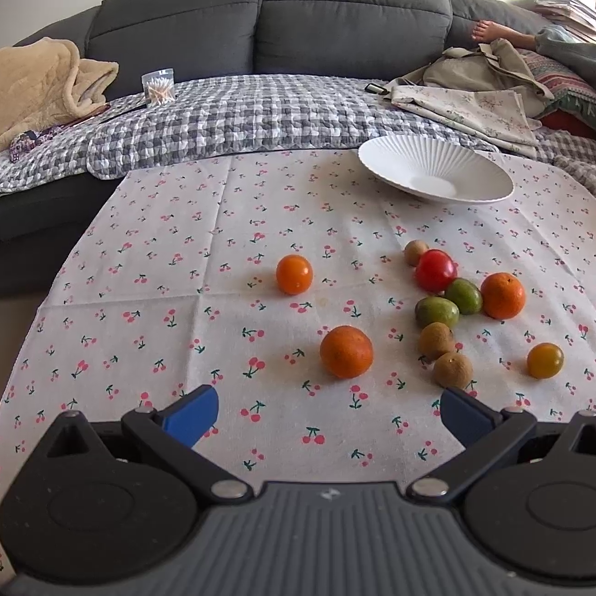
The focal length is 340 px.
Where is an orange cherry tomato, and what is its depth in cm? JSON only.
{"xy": [294, 274], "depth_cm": 27.8}
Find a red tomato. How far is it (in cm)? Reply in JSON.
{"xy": [437, 270], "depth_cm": 28.3}
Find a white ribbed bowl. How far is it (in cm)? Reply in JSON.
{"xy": [437, 170], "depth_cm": 46.0}
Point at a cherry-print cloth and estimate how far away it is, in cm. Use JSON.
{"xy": [167, 300], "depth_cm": 27.9}
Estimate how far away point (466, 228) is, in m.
0.378
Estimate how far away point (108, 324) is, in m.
0.258
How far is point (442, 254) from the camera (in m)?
0.289
